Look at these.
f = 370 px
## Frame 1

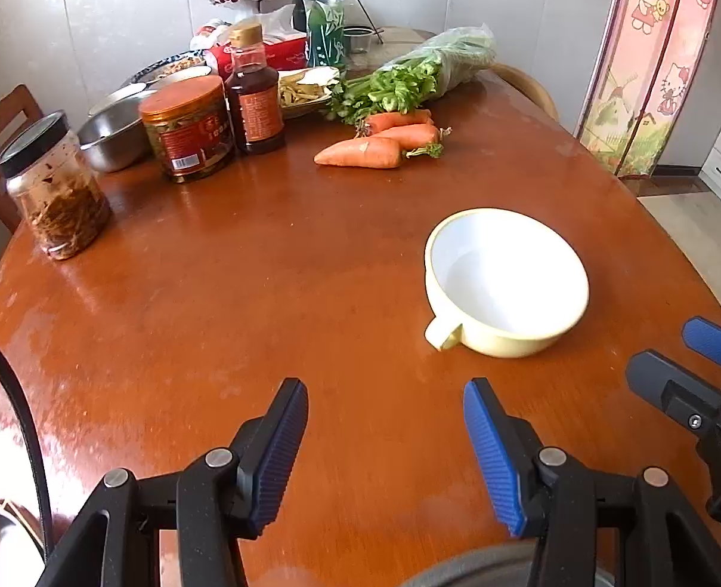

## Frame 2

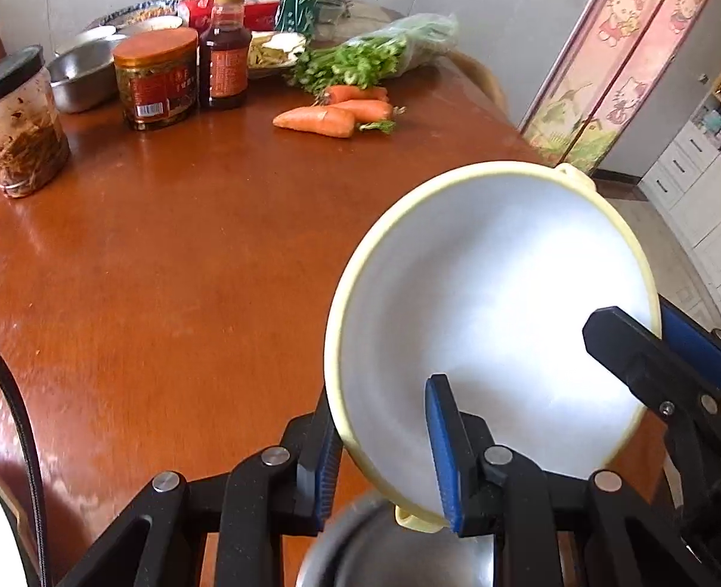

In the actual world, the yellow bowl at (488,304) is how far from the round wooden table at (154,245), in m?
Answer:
0.254m
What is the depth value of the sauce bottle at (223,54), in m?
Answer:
0.314m
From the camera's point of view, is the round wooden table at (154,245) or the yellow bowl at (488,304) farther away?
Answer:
The round wooden table
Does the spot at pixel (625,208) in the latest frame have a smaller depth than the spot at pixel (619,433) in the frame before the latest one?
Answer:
No
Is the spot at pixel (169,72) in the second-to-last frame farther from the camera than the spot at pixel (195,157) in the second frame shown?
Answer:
Yes
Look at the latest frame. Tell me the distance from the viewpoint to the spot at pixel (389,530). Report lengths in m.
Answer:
0.160m
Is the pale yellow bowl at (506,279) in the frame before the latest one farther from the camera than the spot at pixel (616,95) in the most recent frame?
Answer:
No
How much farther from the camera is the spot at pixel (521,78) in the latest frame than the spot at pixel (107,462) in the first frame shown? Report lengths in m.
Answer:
1.107m
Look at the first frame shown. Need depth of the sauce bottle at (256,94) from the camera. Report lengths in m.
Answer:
0.338m
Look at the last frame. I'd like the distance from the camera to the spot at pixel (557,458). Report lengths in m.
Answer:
0.107m
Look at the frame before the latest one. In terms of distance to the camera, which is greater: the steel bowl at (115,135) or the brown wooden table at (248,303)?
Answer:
The steel bowl
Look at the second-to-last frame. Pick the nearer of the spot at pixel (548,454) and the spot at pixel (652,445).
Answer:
The spot at pixel (548,454)
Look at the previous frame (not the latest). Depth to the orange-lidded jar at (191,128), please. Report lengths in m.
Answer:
0.329m
